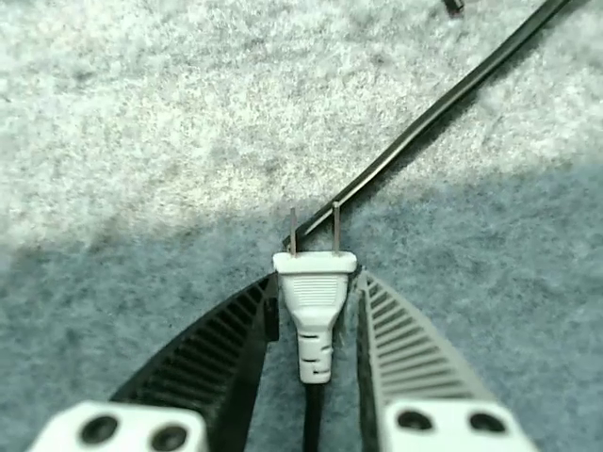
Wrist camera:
How far apart are the spot at pixel (573, 353) and the carpet at (140, 113) in real space, point to point?
~6.1 inches

Depth reading at the spot at pixel (573, 353)?
~5.3 inches

What is the direct line distance between the spot at pixel (55, 130) and the spot at pixel (323, 15)?
~3.5 inches

